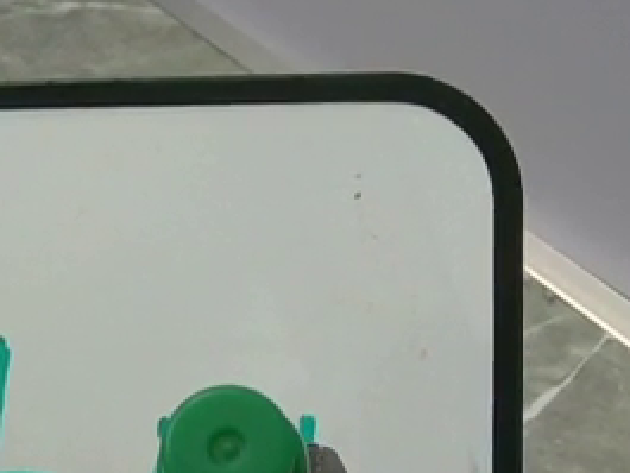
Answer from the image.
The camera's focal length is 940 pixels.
From the camera's viewpoint, the closer of the point at (310, 198) and the point at (555, 58) is the point at (310, 198).
Of the point at (540, 55) and the point at (234, 298), the more remote from the camera is the point at (540, 55).
The z-distance from the camera to the point at (360, 267) is 0.186 m.
The camera's distance to the point at (490, 196) comes out to 0.187 m.
The 3D distance between the point at (234, 298) and the point at (540, 55) comes to 0.262 m.
